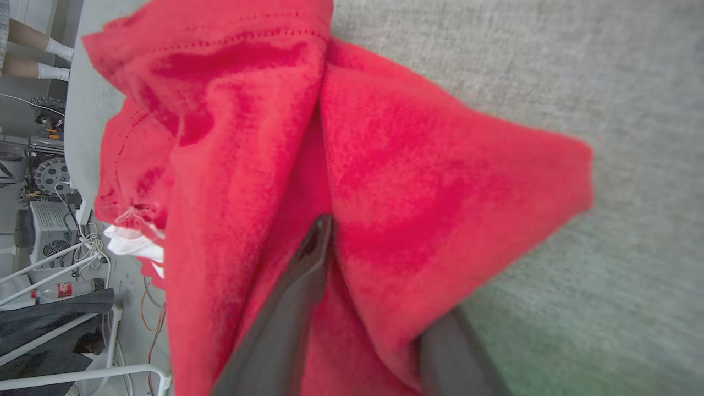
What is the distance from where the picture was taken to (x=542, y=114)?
2.54 inches

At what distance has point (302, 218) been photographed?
96 mm

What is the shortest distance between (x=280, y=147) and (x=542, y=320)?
0.089m

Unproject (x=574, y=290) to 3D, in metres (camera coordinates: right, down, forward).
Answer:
(0.054, 0.023, 0.064)

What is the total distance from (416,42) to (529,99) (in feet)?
0.119

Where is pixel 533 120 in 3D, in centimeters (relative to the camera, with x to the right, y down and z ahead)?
(4.5, -1.9, 6.5)

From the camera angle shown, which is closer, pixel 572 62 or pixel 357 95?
pixel 572 62

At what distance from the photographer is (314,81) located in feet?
0.285

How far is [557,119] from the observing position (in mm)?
63

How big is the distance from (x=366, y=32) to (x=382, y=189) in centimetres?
5.5

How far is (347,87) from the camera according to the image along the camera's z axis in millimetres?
84

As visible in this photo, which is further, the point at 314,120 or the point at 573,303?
the point at 314,120

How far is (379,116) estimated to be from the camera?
0.260 feet

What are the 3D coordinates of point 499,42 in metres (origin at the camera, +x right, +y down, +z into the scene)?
(0.039, -0.040, 0.068)

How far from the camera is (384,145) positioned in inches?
3.10

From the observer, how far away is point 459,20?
0.073 meters

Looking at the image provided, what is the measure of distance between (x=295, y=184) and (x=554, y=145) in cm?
7.6

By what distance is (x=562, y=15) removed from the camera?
0.201ft

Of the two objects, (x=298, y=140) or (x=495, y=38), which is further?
(x=298, y=140)

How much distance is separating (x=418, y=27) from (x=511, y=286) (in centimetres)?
7.8
